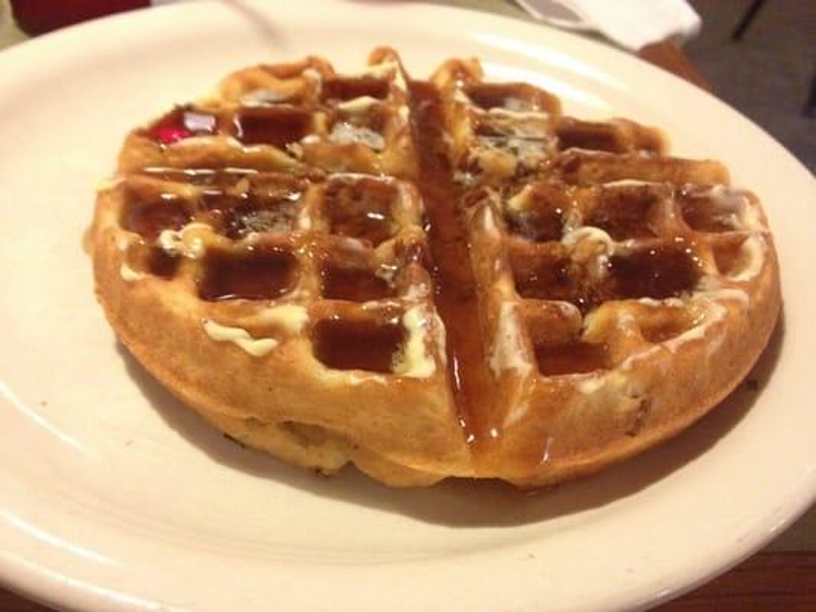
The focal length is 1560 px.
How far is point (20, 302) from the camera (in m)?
0.42
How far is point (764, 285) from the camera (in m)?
0.42
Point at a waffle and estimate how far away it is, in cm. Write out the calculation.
Pixel: (429, 276)
Opposite edges: (92, 233), (772, 312)
Span in pixels = sqrt((772 - 92)^2 + (312 - 233)^2) = 685 px
Real span: about 18.1 cm
Distance from the camera = focal length * real span / span in pixels = 1560 * 18.1 / 685 = 41.2 cm
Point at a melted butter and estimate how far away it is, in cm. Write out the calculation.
Pixel: (239, 338)
Opposite edges: (204, 326), (271, 349)
Span in pixels = sqrt((271 - 204)^2 + (349 - 326)^2) = 71 px
Real span: about 1.7 cm
Distance from the camera = focal length * real span / span in pixels = 1560 * 1.7 / 71 = 37.4 cm
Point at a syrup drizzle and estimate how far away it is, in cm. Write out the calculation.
Pixel: (450, 265)
Opposite edges: (420, 81), (478, 439)
Span in pixels = sqrt((478 - 420)^2 + (439 - 81)^2) = 363 px
Real span: about 10.0 cm
Distance from the camera = focal length * real span / span in pixels = 1560 * 10.0 / 363 = 43.0 cm
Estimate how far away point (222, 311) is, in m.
0.39
